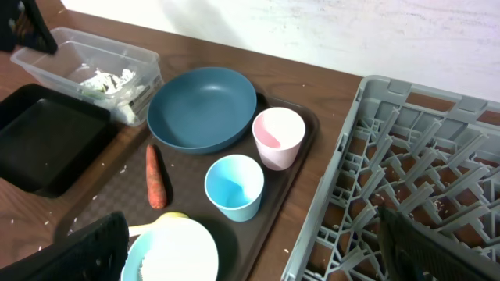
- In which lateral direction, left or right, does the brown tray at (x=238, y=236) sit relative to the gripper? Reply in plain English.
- With respect to the fingers, the brown tray at (x=238, y=236) is located on the left.
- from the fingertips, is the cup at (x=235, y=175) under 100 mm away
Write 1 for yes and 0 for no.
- 0
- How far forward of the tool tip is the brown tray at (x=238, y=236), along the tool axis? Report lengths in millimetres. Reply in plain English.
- Moving straight along its axis, the tool tip reaches the level of the brown tray at (x=238, y=236) after 200 mm.
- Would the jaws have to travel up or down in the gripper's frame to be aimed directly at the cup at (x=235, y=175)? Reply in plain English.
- In gripper coordinates, pointing straight at the cup at (x=235, y=175) requires the gripper to move down.
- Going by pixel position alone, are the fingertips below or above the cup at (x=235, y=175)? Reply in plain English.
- In the photo, the fingertips are below the cup at (x=235, y=175).
